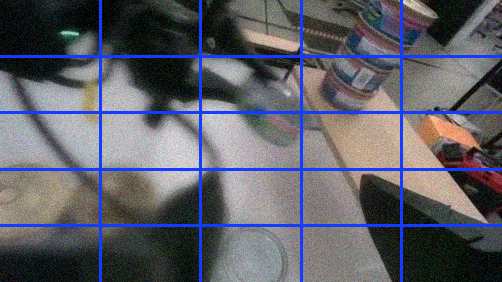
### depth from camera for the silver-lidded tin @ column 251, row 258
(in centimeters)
35.6

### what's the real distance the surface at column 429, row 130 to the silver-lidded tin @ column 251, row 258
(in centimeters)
257.1

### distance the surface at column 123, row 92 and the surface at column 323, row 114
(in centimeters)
35.1

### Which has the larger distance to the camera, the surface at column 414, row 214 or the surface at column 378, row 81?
surface at column 378, row 81

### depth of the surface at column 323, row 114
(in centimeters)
41.6

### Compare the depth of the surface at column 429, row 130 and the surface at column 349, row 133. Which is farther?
surface at column 429, row 130

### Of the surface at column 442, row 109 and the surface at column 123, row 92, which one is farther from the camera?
surface at column 442, row 109

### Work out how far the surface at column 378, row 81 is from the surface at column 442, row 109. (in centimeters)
314.8

